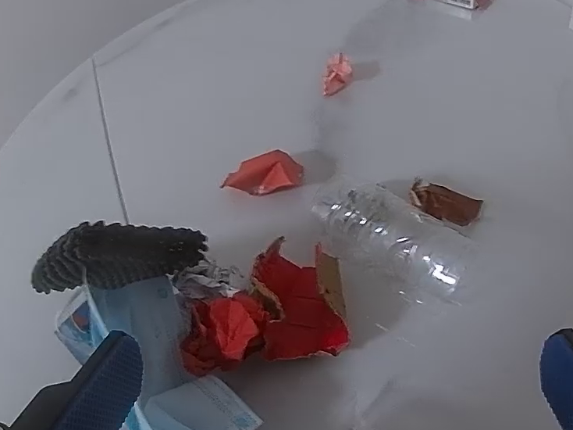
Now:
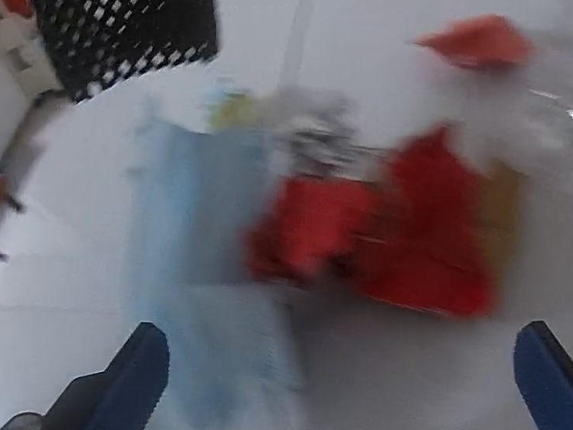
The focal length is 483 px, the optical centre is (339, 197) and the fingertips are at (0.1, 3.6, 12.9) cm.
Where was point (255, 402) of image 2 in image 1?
out of view
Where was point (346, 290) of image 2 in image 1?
[252, 363]
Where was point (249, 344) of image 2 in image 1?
[222, 412]
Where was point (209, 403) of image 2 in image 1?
out of view
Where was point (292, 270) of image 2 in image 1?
[225, 359]
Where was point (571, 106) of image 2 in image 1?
[344, 203]
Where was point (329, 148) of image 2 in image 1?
[207, 276]
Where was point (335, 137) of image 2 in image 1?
[207, 269]
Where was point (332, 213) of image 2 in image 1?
[239, 314]
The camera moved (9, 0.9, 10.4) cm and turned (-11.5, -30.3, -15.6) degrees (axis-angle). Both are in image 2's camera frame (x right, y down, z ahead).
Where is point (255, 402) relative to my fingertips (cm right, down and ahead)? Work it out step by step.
Same point in image 1: out of view, so can't triangulate
Depth ≈ 21.2 cm
Right of the camera ≈ -4.0 cm
Down from the camera ≈ 9.7 cm
Offset = (right, down, depth) - fingertips = (-4.0, 9.7, 21.2) - (0.1, 3.6, 12.9) = (-4.1, 6.1, 8.3) cm
Would the fingertips close on that exact spot? no
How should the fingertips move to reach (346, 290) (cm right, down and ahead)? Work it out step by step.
Same point in image 1: (252, 363)
Lens distortion: too large to triangulate
Depth ≈ 23.6 cm
Right of the camera = (x - centre x) · depth / focal length = (346 - 339) · 23.6 / 483 = 0.3 cm
Down from the camera = (y - centre y) · depth / focal length = (290 - 197) · 23.6 / 483 = 4.5 cm
Offset = (right, down, depth) - fingertips = (0.3, 4.5, 23.6) - (0.1, 3.6, 12.9) = (0.2, 0.9, 10.7) cm
Would the fingertips close on that exact spot? no
